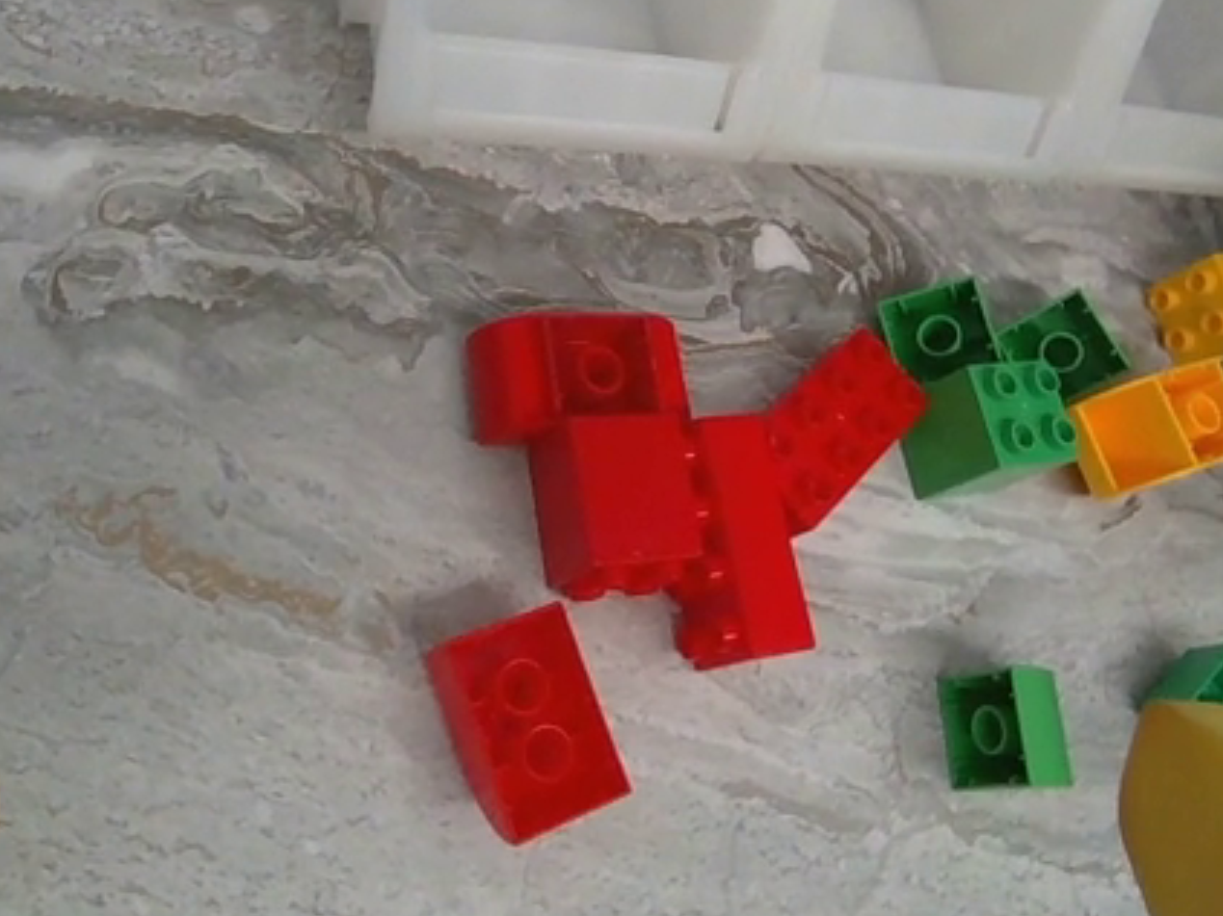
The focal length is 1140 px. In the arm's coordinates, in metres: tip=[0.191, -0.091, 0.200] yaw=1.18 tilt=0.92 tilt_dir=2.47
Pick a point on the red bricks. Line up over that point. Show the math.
Red bricks: pixel (666, 492)
Spot straight below the gripper: (258, 826)
Offset right in the picture: about 0.090 m
Offset up in the picture: about 0.079 m
Picture right, in the arm's axes = (cos(yaw), sin(yaw)) = (cos(1.18), sin(1.18)) = (0.381, 0.925)
Picture up, in the arm's axes = (-sin(yaw), cos(yaw)) = (-0.925, 0.381)
Move = offset right * picture right + offset up * picture up = 0.090 * (0.381, 0.925) + 0.079 * (-0.925, 0.381) = (-0.039, 0.113) m
Goal = tip + move = (0.191, -0.091) + (-0.039, 0.113) = (0.152, 0.022) m
Distance to move = sqrt((-0.039)^2 + 0.113^2) = 0.120 m
Lined up before moving (within 0.02 m)? 0.120 >= 0.02, so no
